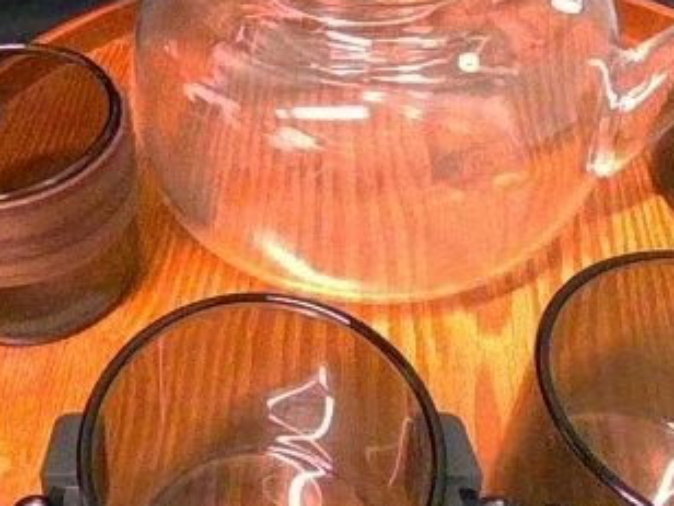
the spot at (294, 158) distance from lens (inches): 8.7
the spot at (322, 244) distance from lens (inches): 9.2
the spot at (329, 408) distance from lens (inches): 7.6
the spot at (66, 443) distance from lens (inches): 6.4
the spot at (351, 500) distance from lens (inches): 7.8
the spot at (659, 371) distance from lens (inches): 8.5
